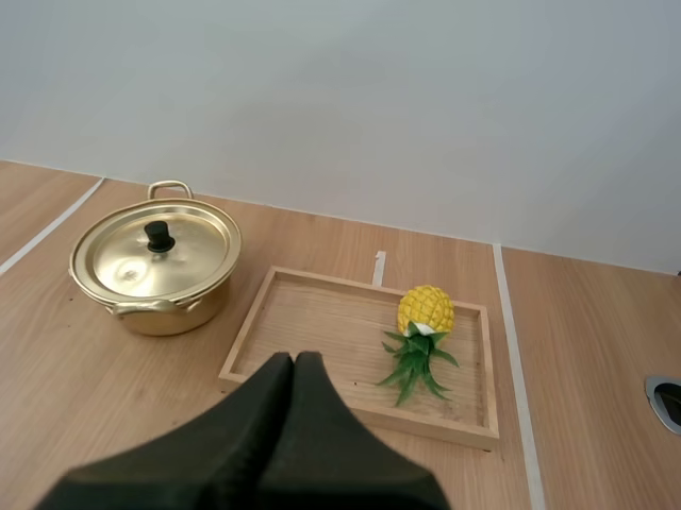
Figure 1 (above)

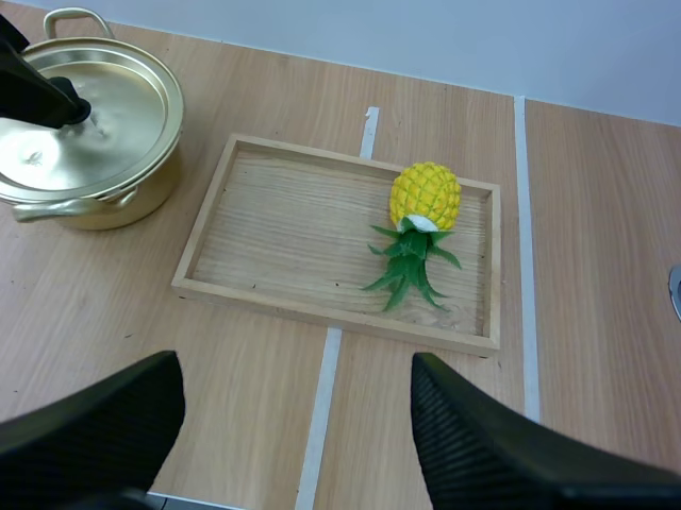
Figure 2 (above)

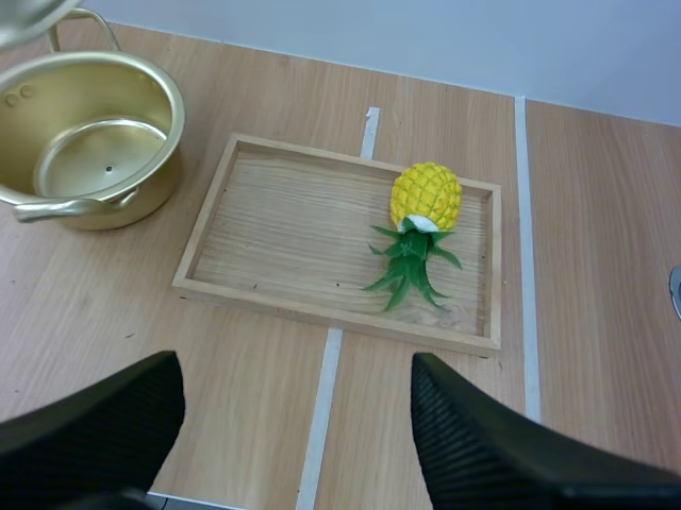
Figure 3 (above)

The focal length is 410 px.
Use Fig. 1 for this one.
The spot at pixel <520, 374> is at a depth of forty-four centimetres.
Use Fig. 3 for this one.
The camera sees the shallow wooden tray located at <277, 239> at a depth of thirty-six centimetres.
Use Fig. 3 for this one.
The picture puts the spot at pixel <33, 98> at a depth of thirty-six centimetres.
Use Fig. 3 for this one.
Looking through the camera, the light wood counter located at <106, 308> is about thirty-three centimetres away.
